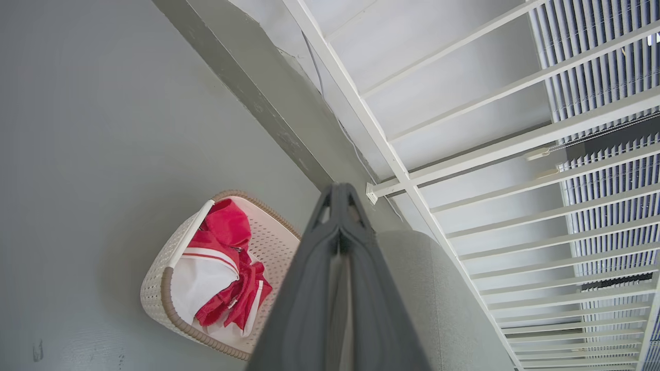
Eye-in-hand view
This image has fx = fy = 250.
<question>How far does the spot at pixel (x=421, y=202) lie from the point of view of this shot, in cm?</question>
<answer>101.7 cm.</answer>
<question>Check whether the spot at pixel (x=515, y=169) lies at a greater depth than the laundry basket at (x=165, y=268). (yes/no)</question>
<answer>Yes.</answer>
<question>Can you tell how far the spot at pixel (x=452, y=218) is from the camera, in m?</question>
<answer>1.165 m.</answer>
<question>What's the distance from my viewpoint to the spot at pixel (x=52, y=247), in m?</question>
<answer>0.317 m.</answer>
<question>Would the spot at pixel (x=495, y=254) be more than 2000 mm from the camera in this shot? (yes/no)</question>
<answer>No.</answer>
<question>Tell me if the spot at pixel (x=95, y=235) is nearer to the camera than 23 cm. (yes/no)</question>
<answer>No.</answer>
